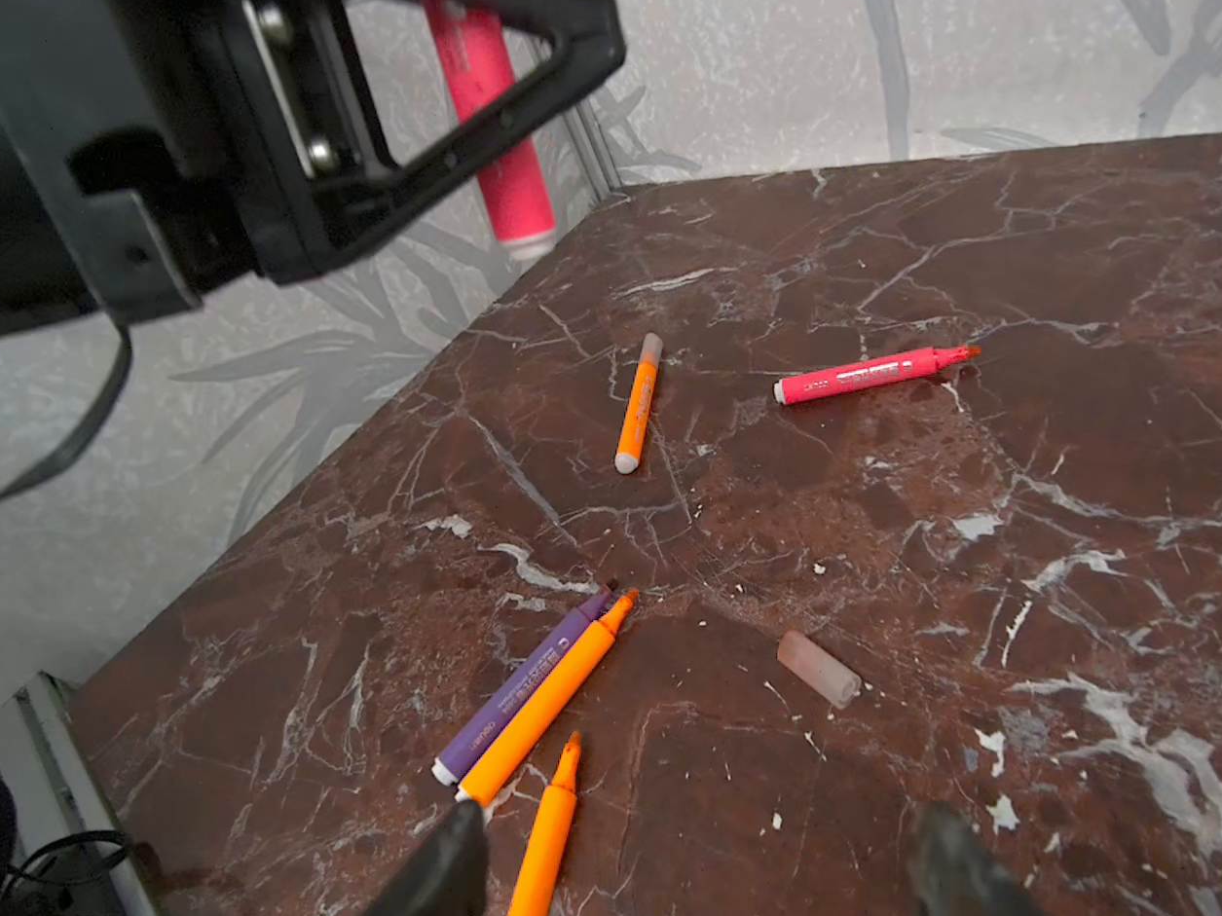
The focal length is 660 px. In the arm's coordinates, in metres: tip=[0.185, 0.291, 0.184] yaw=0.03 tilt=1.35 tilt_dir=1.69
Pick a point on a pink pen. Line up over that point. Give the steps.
Pink pen: pixel (473, 91)
Where the gripper would land: below the image
Gap right in the image ≈ -0.021 m
Gap up in the image ≈ 0.124 m
Image right, in the arm's axes = (cos(yaw), sin(yaw)) = (cos(0.03), sin(0.03)) = (1.000, 0.030)
Image up, in the arm's axes = (-sin(yaw), cos(yaw)) = (-0.030, 1.000)
Move = gap right × image right + gap up × image up = -0.021 × (1.000, 0.030) + 0.124 × (-0.030, 1.000) = (-0.025, 0.123) m
New position = tip + move = (0.185, 0.291) + (-0.025, 0.123) = (0.160, 0.414) m
Distance to move = √((-0.025)² + 0.123²) = 0.126 m
Lined up to begin with (within 0.02 m)? 0.126 ≥ 0.02, so no
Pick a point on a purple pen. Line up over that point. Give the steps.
Purple pen: pixel (486, 724)
Where the gripper would land: below the image
Gap right in the image ≈ -0.165 m
Gap up in the image ≈ 0.128 m
Image right, in the arm's axes = (cos(yaw), sin(yaw)) = (cos(0.03), sin(0.03)) = (1.000, 0.030)
Image up, in the arm's axes = (-sin(yaw), cos(yaw)) = (-0.030, 1.000)
Move = gap right × image right + gap up × image up = -0.165 × (1.000, 0.030) + 0.128 × (-0.030, 1.000) = (-0.169, 0.123) m
New position = tip + move = (0.185, 0.291) + (-0.169, 0.123) = (0.016, 0.414) m
Distance to move = √((-0.169)² + 0.123²) = 0.209 m
Lined up to begin with (within 0.02 m)? 0.209 ≥ 0.02, so no
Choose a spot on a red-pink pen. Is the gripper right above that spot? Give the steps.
Red-pink pen: pixel (914, 363)
Where the gripper would land: below the image
Gap right in the image ≈ 0.086 m
Gap up in the image ≈ 0.295 m
Image right, in the arm's axes = (cos(yaw), sin(yaw)) = (cos(0.03), sin(0.03)) = (1.000, 0.030)
Image up, in the arm's axes = (-sin(yaw), cos(yaw)) = (-0.030, 1.000)
Move = gap right × image right + gap up × image up = 0.086 × (1.000, 0.030) + 0.295 × (-0.030, 1.000) = (0.077, 0.298) m
New position = tip + move = (0.185, 0.291) + (0.077, 0.298) = (0.262, 0.589) m
Distance to move = √(0.077² + 0.298²) = 0.308 m
Lined up (within 0.02 m)? 0.308 ≥ 0.02, so no
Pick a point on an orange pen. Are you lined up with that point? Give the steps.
Orange pen: pixel (654, 343)
Where the gripper would land: below the image
Gap right in the image ≈ -0.086 m
Gap up in the image ≈ 0.410 m
Image right, in the arm's axes = (cos(yaw), sin(yaw)) = (cos(0.03), sin(0.03)) = (1.000, 0.030)
Image up, in the arm's axes = (-sin(yaw), cos(yaw)) = (-0.030, 1.000)
Move = gap right × image right + gap up × image up = -0.086 × (1.000, 0.030) + 0.410 × (-0.030, 1.000) = (-0.098, 0.407) m
New position = tip + move = (0.185, 0.291) + (-0.098, 0.407) = (0.087, 0.698) m
Distance to move = √((-0.098)² + 0.407²) = 0.419 m
Lined up (within 0.02 m)? 0.419 ≥ 0.02, so no
